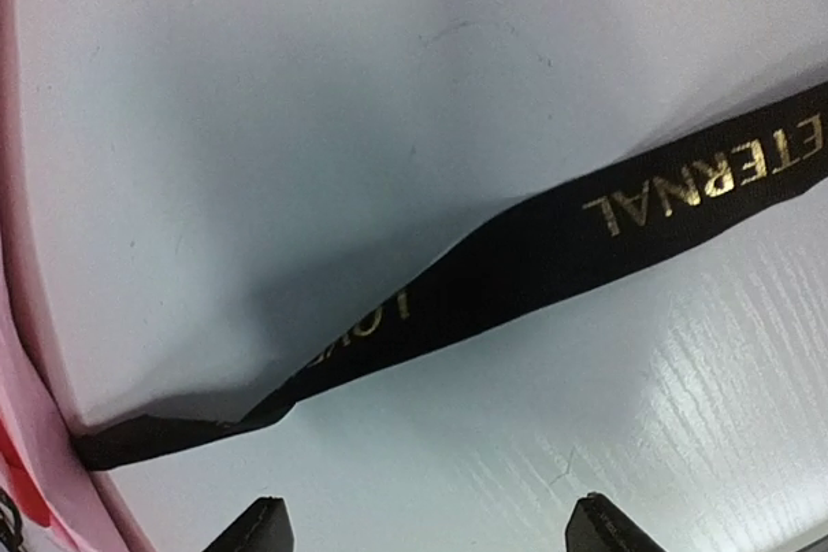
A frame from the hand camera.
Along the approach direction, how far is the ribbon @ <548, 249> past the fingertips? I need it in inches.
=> 1.6
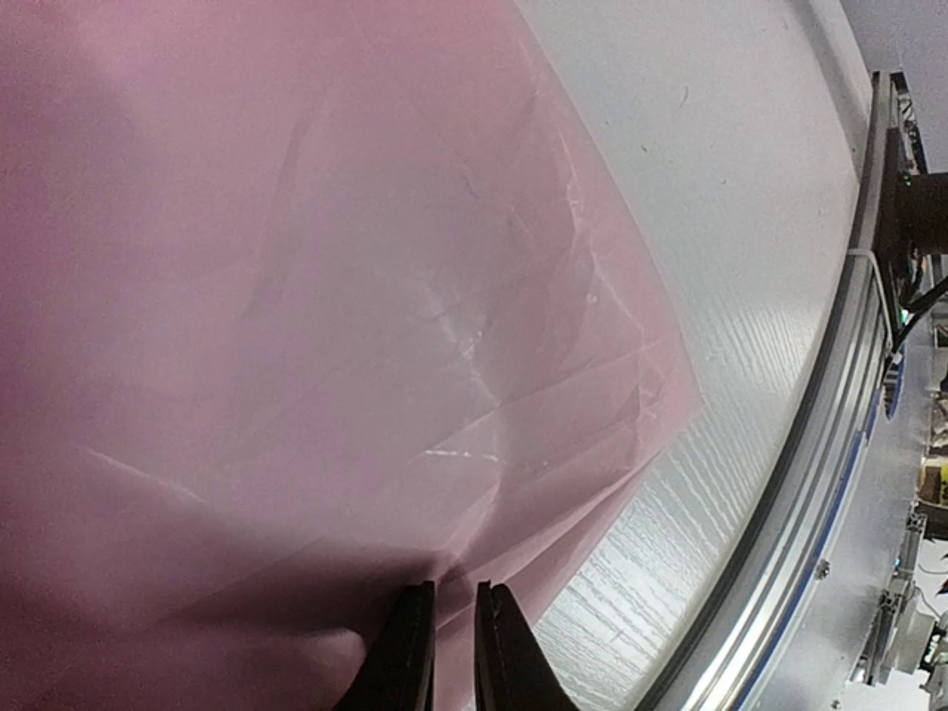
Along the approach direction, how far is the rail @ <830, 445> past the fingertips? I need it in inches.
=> 3.8
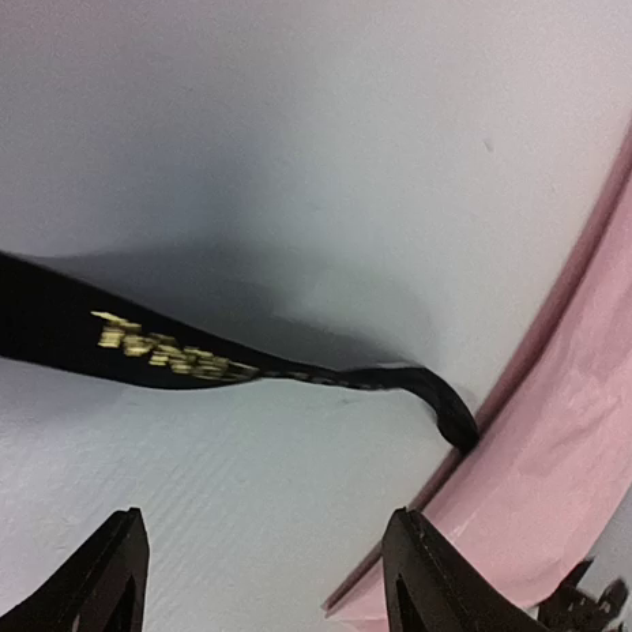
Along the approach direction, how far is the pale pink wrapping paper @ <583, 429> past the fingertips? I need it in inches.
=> 4.1
